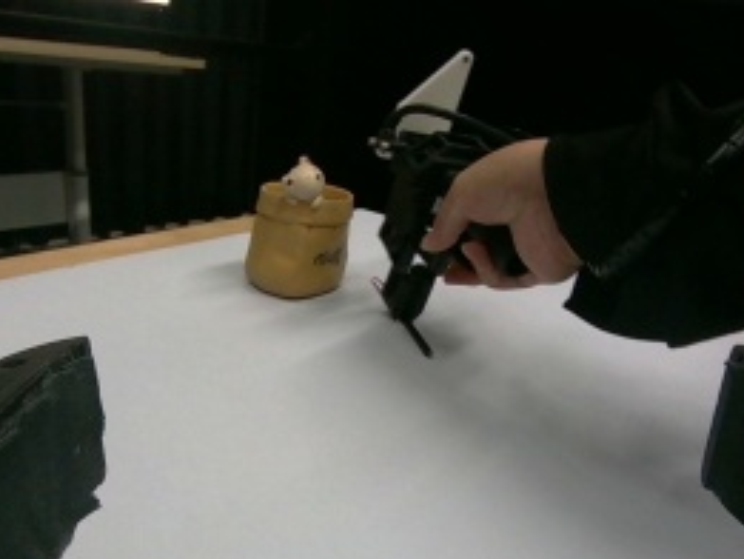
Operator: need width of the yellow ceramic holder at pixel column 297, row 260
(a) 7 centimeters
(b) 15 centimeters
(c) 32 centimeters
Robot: (a) 7 centimeters
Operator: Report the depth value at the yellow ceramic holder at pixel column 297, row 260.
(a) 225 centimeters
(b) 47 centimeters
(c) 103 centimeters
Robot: (b) 47 centimeters
